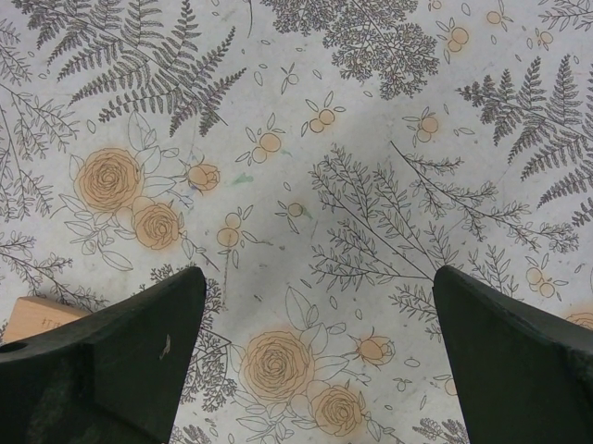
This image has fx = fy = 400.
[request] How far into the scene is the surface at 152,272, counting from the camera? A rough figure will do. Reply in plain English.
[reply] Somewhere near 24 cm.
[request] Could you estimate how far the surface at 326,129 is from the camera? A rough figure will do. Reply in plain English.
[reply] Somewhere near 24 cm.
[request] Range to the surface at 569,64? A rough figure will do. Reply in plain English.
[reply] Maybe 23 cm.
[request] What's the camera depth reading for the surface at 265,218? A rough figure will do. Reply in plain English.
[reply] Somewhere near 23 cm.
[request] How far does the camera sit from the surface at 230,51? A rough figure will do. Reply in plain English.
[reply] 25 cm.
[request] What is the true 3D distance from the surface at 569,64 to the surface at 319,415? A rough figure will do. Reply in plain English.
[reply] That's roughly 25 cm.
